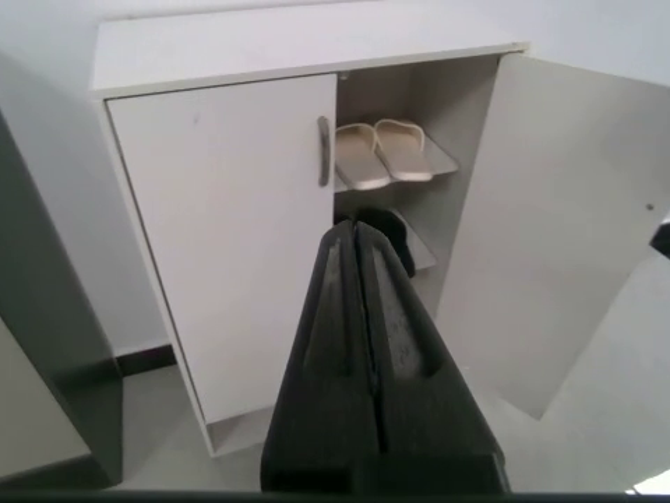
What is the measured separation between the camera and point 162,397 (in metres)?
0.988

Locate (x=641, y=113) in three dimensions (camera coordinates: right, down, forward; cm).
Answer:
(34.1, -15.3, 52.0)

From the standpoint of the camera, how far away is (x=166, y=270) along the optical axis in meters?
0.588

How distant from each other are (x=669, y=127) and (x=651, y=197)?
3.30 inches

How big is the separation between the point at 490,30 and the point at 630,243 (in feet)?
1.075

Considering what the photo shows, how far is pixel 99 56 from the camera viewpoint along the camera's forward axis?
50.8cm

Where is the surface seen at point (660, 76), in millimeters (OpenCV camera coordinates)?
(747, -402, 1074)

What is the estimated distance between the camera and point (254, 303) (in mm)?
681

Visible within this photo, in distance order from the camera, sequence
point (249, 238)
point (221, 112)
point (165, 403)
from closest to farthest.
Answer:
point (221, 112)
point (249, 238)
point (165, 403)

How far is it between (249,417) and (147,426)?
21.4 centimetres

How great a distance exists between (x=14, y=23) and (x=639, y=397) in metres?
1.393

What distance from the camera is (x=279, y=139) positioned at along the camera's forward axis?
53.4 cm

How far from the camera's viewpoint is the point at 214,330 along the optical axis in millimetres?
688

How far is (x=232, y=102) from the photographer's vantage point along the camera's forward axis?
488mm

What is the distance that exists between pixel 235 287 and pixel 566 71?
50.1 cm

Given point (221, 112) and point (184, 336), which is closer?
point (221, 112)

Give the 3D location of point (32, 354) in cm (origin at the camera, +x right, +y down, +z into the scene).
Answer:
(-41.2, 14.0, 60.1)

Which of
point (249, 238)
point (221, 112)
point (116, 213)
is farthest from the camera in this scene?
point (116, 213)

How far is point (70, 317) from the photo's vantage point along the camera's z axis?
765 mm

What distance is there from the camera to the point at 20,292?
0.596 m

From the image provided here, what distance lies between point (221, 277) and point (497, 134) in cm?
43.0

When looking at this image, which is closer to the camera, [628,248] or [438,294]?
[628,248]
